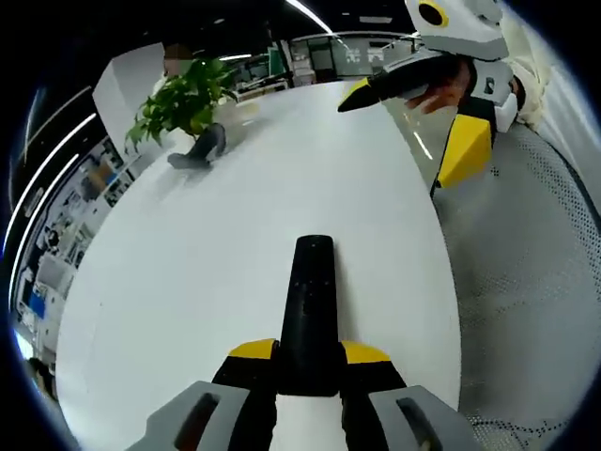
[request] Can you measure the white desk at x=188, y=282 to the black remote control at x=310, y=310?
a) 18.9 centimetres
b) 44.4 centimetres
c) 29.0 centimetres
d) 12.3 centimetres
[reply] a
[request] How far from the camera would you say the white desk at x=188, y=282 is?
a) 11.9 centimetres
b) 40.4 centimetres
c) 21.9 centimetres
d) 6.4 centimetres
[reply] c
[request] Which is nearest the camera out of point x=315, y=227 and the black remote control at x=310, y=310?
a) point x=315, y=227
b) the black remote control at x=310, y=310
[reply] b
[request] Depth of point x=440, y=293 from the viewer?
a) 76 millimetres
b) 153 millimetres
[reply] b
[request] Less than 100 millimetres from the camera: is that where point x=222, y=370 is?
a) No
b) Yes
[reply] b
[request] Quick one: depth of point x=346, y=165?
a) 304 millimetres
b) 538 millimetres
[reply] a
